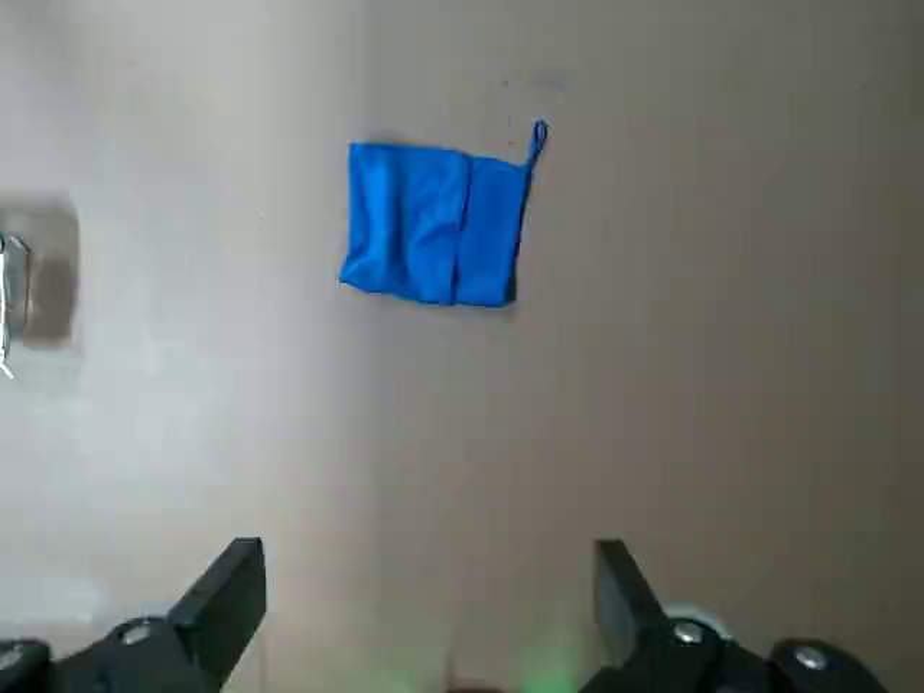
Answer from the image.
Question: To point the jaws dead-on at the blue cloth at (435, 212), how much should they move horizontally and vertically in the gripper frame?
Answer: 2.1 cm left and 14.2 cm up.

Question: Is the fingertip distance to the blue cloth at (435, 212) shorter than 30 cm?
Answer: Nope.

